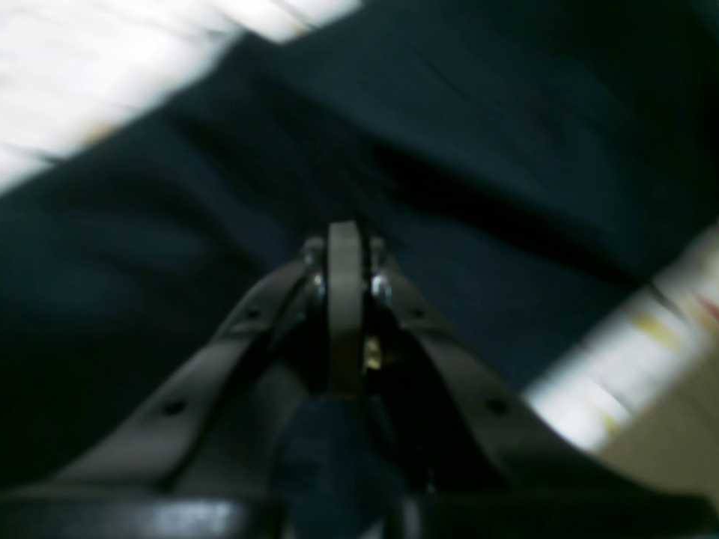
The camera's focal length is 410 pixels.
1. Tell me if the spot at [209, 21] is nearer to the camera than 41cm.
yes
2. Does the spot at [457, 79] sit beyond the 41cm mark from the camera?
no
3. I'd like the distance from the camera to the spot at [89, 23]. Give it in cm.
It's about 19cm away.
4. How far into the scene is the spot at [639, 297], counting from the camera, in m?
0.20m from the camera.
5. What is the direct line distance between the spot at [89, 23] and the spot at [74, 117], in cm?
Approximately 5cm.
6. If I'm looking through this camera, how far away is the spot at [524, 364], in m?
Its depth is about 0.19m.
